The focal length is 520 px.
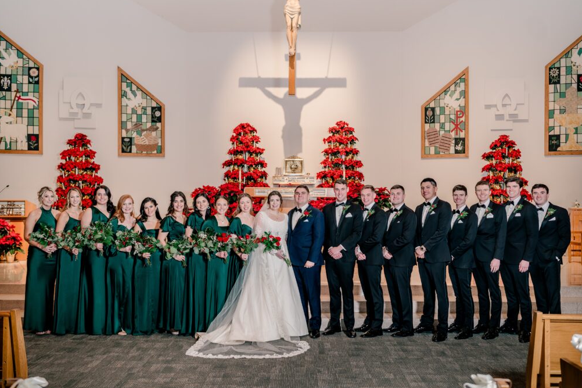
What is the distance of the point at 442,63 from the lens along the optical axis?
1072cm

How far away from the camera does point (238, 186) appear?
957cm

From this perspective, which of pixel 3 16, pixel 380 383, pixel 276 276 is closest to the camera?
pixel 380 383

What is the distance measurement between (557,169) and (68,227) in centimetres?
886

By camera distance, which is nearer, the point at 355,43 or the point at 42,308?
the point at 42,308

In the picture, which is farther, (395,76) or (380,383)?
(395,76)

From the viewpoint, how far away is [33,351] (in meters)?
4.77

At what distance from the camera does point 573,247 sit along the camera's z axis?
9726mm

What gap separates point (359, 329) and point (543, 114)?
6.90 meters

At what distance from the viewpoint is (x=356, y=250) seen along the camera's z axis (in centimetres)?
559

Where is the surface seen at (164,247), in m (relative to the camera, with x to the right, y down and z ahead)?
(-1.32, 0.56, 5.43)

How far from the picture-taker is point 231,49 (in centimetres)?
1131

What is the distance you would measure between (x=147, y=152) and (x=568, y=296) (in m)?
8.04

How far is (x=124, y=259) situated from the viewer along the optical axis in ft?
18.1

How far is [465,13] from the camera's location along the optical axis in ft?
34.4

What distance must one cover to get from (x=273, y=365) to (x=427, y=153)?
7441 mm

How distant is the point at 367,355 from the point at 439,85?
7512mm

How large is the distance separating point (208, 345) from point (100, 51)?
7.61m

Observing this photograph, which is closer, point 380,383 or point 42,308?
point 380,383

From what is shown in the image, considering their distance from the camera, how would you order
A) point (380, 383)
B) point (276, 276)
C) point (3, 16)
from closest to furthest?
point (380, 383), point (276, 276), point (3, 16)

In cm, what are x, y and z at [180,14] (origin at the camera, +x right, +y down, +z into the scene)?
(-228, -372, 1079)

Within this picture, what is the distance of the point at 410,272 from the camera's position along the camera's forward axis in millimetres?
5558

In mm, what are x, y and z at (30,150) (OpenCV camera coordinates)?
(-5070, -853, 10126)
